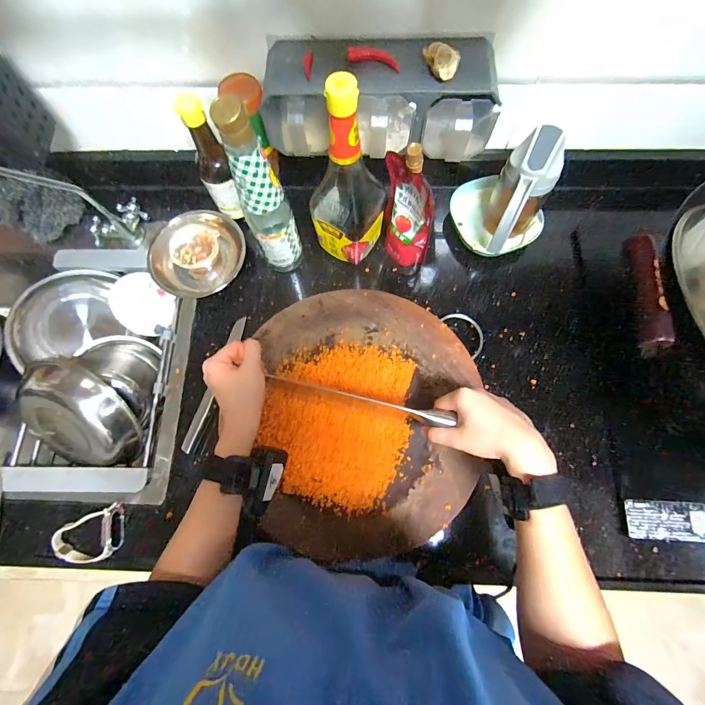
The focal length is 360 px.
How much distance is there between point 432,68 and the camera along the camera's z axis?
1.251 ft

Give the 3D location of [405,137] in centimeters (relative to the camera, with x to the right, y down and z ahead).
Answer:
(6.4, -26.1, 43.9)

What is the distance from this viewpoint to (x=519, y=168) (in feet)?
1.516

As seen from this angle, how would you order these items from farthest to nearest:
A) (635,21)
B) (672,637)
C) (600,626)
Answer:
(672,637)
(635,21)
(600,626)

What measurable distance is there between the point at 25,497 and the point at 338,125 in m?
0.630

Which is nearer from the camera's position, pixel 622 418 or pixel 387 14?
pixel 387 14

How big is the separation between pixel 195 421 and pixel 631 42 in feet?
3.257

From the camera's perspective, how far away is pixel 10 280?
2.370 ft

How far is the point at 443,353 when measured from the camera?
0.486m

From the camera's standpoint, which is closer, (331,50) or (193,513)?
(193,513)

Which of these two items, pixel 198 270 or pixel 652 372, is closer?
pixel 652 372

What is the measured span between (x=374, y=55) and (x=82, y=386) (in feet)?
1.780

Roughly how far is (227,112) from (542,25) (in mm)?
727

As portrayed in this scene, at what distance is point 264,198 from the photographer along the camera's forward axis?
420 millimetres

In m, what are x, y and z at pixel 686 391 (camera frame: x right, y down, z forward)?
(0.386, 0.045, 0.417)

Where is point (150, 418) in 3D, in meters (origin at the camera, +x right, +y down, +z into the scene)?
(-0.295, 0.096, 0.527)

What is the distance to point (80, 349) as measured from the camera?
0.546m

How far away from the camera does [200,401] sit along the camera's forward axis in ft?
1.668

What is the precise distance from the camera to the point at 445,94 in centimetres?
39.0

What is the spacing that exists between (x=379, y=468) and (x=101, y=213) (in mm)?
552

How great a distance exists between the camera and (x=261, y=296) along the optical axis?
0.561 metres

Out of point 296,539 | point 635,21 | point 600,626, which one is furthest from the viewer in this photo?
point 635,21

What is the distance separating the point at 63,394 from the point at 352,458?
1.297 ft
